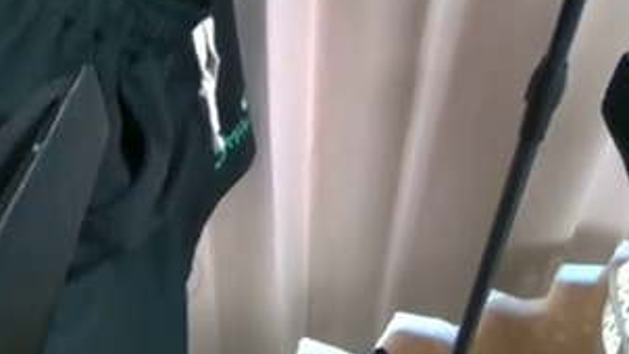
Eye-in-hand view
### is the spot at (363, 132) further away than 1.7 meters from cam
No.

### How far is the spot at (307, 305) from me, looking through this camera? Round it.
About 1.31 meters.

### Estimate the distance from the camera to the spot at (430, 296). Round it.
About 1.40 meters.

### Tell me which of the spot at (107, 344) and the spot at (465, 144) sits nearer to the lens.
The spot at (107, 344).

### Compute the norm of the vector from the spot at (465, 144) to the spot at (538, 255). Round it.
About 0.41 meters.

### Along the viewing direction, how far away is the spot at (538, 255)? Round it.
About 1.40 meters.

